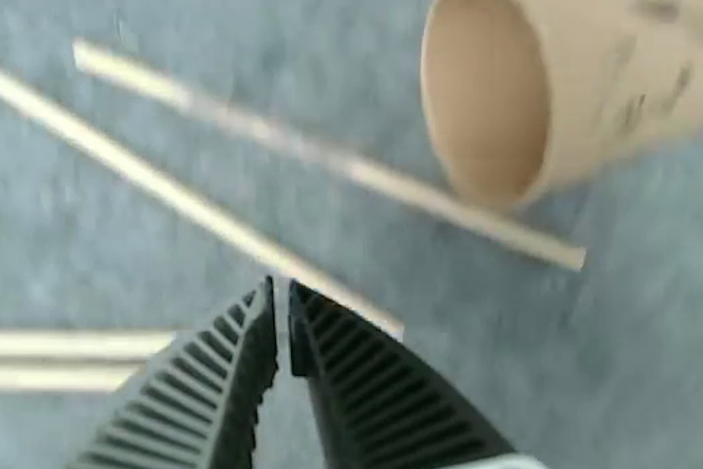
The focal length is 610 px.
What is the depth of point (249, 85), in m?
0.233
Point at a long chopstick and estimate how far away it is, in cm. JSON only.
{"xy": [93, 61], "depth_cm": 22.9}
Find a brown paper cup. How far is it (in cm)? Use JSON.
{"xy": [527, 126], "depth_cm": 22.5}
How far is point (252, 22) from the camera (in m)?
0.230
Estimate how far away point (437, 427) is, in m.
0.089
